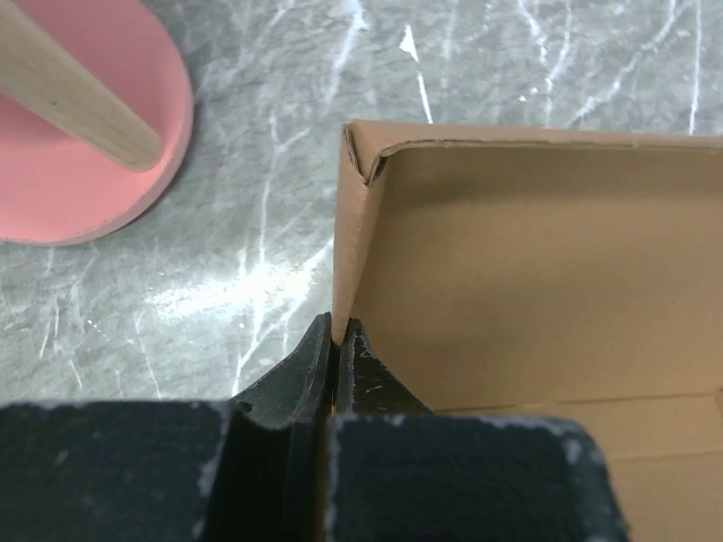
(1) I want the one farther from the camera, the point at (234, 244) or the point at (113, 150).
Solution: the point at (234, 244)
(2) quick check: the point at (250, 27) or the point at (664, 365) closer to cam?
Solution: the point at (664, 365)
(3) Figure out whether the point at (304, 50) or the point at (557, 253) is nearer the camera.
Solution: the point at (557, 253)
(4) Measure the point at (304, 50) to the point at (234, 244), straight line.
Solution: 14.7 cm
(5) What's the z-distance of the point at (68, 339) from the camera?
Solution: 29.2 cm
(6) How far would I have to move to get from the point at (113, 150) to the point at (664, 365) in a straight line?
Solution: 29.6 cm
